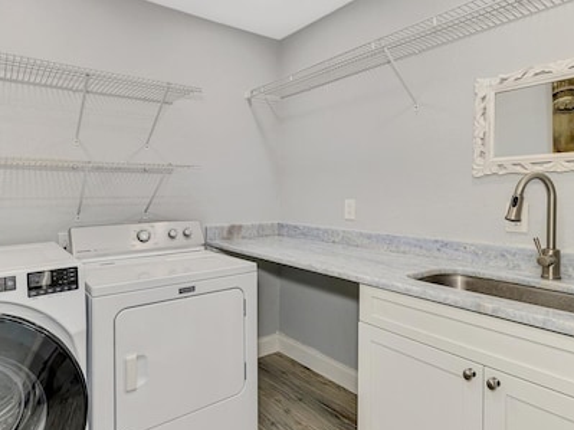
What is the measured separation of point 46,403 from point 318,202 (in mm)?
1892

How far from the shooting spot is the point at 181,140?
236 centimetres

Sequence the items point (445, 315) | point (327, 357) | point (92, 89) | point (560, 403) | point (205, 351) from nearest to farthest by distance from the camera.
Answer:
point (560, 403)
point (445, 315)
point (205, 351)
point (92, 89)
point (327, 357)

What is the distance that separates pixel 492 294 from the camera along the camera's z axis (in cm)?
170

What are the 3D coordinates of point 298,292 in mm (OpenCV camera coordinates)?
(62, 552, 2783)

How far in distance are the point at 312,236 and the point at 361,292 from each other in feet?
3.46

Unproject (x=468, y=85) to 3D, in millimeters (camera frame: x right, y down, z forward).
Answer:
(837, -618, 1836)

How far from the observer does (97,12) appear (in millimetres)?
1953

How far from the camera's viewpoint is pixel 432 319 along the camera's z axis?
54.8 inches

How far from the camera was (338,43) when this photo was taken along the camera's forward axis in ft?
7.92

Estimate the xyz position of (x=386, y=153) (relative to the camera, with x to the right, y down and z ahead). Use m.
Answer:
(0.55, -0.37, 2.21)

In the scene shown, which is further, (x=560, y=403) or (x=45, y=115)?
(x=45, y=115)

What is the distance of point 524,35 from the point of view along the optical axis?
165 centimetres

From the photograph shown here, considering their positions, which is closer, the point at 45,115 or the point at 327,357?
the point at 45,115

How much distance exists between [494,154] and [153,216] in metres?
1.85

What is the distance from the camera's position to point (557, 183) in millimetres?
1606

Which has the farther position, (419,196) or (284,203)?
(284,203)

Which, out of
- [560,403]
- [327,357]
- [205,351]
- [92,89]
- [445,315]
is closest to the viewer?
[560,403]

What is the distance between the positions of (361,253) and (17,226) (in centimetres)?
183

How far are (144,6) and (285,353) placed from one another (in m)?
2.59

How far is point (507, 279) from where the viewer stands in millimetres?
1627

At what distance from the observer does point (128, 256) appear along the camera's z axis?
1962 millimetres

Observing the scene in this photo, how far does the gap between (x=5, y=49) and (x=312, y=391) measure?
259 centimetres
